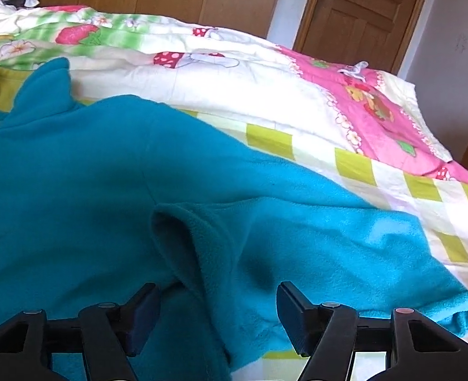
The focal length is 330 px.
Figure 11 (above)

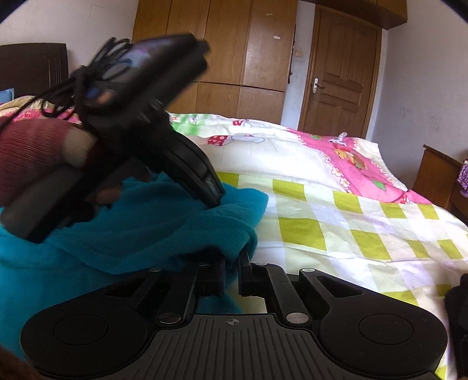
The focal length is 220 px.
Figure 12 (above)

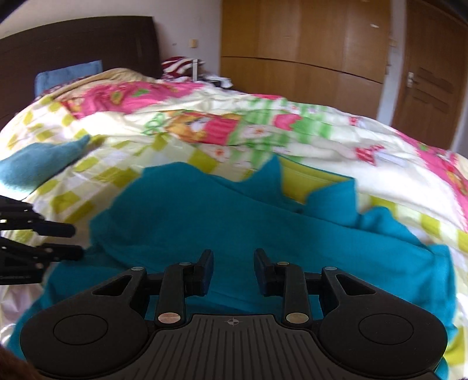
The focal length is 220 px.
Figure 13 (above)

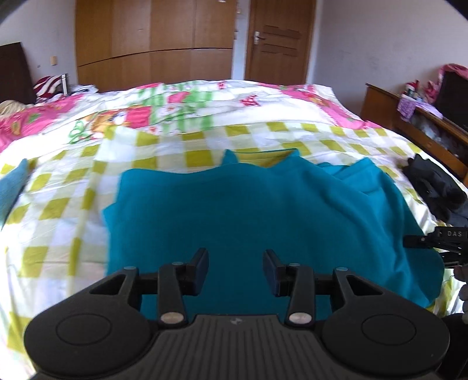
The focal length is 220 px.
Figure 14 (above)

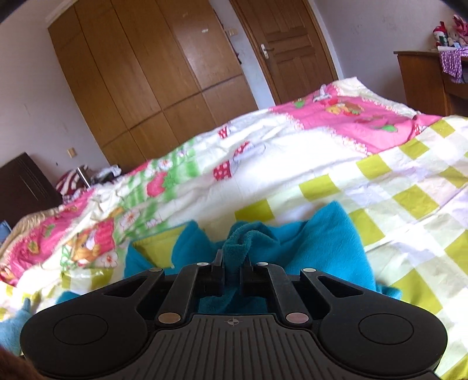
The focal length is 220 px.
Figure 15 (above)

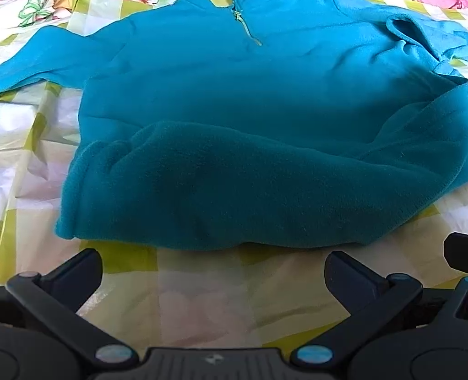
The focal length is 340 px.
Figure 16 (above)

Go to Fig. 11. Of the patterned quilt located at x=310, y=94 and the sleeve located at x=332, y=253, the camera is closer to the sleeve.
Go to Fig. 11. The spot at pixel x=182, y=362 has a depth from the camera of 14.1 cm.
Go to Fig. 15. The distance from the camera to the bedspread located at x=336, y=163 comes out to 33.9 cm.
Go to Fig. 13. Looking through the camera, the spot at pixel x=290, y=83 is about 178.4 cm away.
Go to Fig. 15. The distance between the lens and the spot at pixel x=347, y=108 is 56.2 cm.
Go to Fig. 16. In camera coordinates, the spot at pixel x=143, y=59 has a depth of 35.8 cm.
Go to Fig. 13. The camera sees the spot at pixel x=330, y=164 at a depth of 38.0 cm.
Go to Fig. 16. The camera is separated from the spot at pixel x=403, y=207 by 19.8 cm.
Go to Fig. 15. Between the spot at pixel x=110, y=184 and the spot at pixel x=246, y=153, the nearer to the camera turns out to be the spot at pixel x=246, y=153.
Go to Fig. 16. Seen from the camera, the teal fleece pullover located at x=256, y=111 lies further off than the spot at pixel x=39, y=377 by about 26.0 cm.
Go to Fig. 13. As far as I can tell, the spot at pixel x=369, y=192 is 32.6 cm from the camera.
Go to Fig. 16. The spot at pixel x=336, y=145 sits 28.0 cm from the camera.
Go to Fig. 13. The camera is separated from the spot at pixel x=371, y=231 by 24.3 cm.
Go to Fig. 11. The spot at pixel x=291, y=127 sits 39.3 cm from the camera.
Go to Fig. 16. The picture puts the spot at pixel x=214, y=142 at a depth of 18.7 cm.
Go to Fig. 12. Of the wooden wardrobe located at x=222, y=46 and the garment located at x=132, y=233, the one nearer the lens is the garment.
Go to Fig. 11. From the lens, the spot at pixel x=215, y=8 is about 182.5 cm away.
